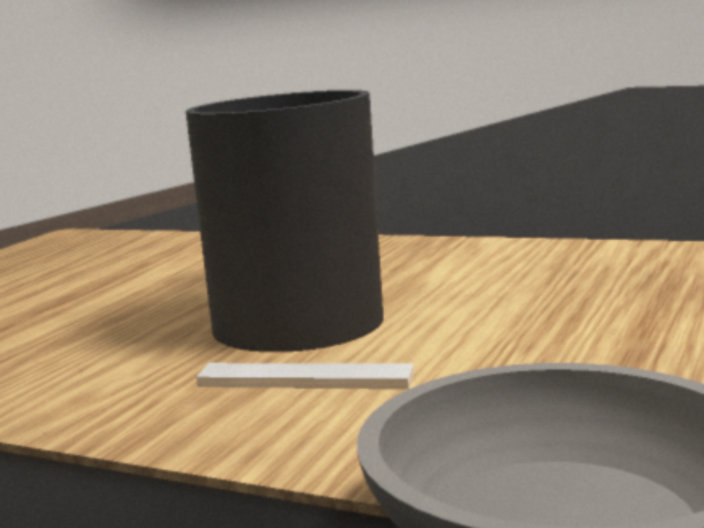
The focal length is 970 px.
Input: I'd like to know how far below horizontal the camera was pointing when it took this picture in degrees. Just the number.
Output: 14
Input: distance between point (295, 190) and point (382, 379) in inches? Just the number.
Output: 2.8
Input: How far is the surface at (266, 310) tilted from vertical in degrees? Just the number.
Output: 0
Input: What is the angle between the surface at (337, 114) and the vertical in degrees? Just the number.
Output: 0
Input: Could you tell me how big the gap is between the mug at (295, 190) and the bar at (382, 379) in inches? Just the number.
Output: 0.8
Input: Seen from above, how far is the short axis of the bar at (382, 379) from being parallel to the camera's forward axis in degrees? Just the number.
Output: 11
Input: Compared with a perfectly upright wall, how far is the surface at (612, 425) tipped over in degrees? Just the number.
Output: 35
